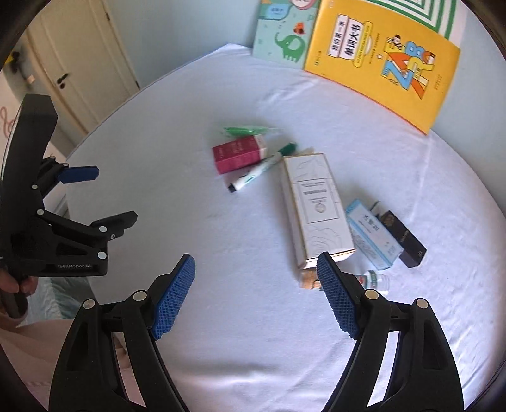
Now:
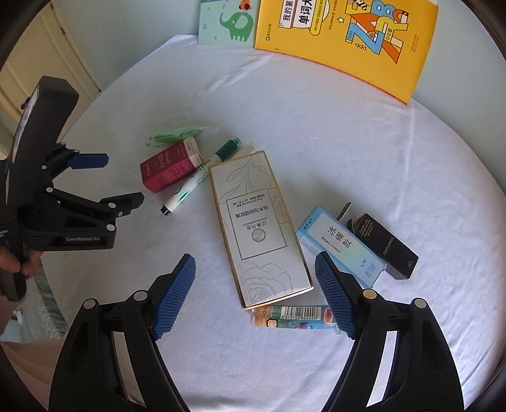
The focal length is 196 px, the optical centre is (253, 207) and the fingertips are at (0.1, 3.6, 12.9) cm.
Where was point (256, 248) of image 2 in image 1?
[318, 216]
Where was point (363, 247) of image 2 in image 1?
[387, 233]
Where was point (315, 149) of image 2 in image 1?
[353, 161]
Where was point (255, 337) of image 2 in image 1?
[297, 300]
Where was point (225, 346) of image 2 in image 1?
[269, 309]
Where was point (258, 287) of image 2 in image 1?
[318, 244]
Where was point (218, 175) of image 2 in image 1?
[290, 163]
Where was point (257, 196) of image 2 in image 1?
[319, 182]
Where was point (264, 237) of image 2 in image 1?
[324, 209]
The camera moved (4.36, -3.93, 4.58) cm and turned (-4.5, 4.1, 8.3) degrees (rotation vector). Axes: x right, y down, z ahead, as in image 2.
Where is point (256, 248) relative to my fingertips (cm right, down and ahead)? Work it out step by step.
Match in image 1: (318, 216)
Lens distortion: small
With the camera's turn undone = (318, 216) rotated by (4.5, -4.1, -8.3) degrees = (302, 192)
Shift in y = 192 - 248 = -56 px
Pixels from centre = 192 - 207 = -15 px
Depth = (focal length × move down - pixels from centre × move ahead) / shift = (196 × (-3.93) - (-15) × 4.58) / (-56) = (-770.28 - (-68.7)) / (-56) = -701.58 / (-56) = 12.5 cm
Right of the camera = (x - centre x) × depth / focal length = (256 - 253) × 12.5 / 196 = 0.2 cm
Down from the camera = (y - centre y) × depth / focal length = (248 - 207) × 12.5 / 196 = 2.6 cm
From the fingertips = (right, down, depth) - fingertips = (0.2, 2.6, 12.5) - (0.1, 3.6, 12.9) = (0.1, -1.0, -0.4) cm
Between the fingers? maybe
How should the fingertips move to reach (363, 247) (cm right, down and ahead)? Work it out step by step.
Match in image 1: (387, 233)
Lens distortion: too large to triangulate
Estimated depth ≈ 13.8 cm
Right of the camera ≈ 8.8 cm
Down from the camera ≈ 3.3 cm
From the fingertips = (right, down, depth) - fingertips = (8.8, 3.3, 13.8) - (0.1, 3.6, 12.9) = (8.7, -0.3, 0.9) cm
Between the fingers? no
